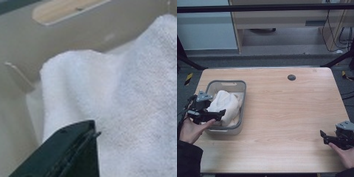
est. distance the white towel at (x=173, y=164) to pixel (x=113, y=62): 15.5 centimetres
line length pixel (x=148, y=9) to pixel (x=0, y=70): 14.4 centimetres
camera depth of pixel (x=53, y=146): 8.7 centimetres
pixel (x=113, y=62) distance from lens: 28.1 centimetres
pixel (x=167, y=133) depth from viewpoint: 16.1 centimetres
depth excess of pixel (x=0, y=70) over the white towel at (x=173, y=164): 16.8 centimetres
